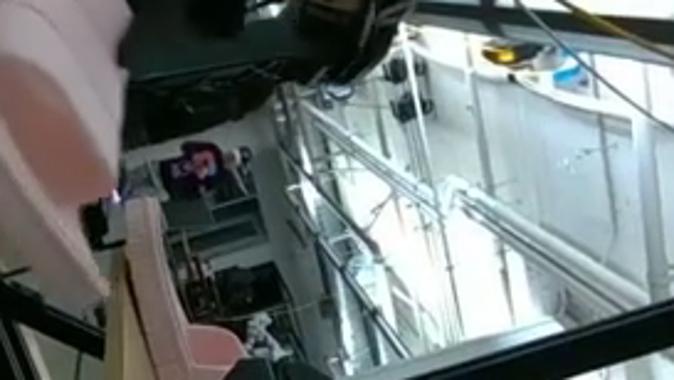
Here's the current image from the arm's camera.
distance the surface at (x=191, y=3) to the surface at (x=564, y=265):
375 centimetres
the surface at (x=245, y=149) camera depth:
420 centimetres
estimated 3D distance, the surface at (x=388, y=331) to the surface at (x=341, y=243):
54 centimetres
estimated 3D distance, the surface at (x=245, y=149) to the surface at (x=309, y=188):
41 centimetres
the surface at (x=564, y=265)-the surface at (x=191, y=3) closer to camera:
the surface at (x=191, y=3)
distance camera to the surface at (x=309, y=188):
434 centimetres
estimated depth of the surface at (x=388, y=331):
439 centimetres
